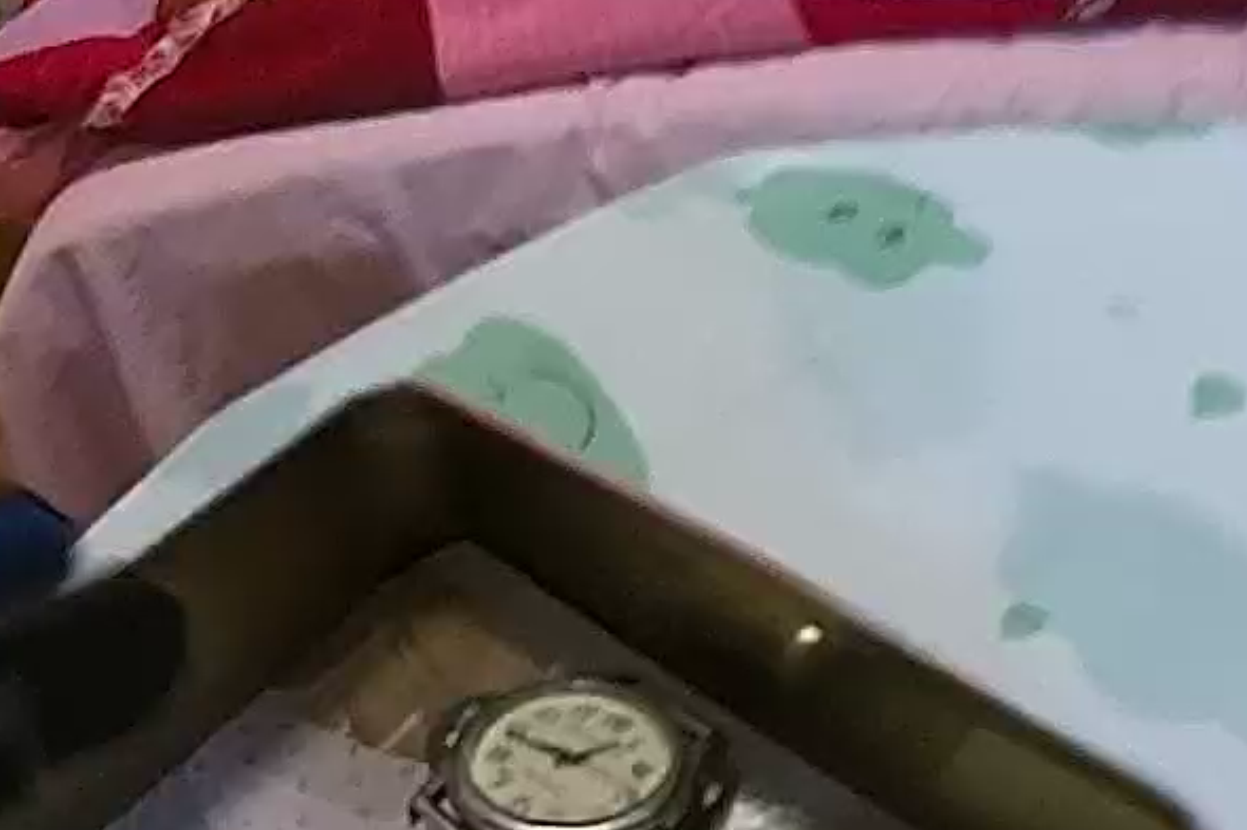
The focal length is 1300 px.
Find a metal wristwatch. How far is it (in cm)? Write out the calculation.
Position in the image: (563, 767)
Edges: (412, 811), (717, 732)
Apparent size = √((717 - 412)² + (811 - 732)²) = 315 px
Actual size ≈ 4.6 cm
Depth = focal length × actual size / apparent size = 1300 × 4.6 / 315 = 19.0 cm
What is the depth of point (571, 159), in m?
0.679
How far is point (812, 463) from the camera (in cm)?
24.2
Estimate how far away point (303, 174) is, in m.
0.674
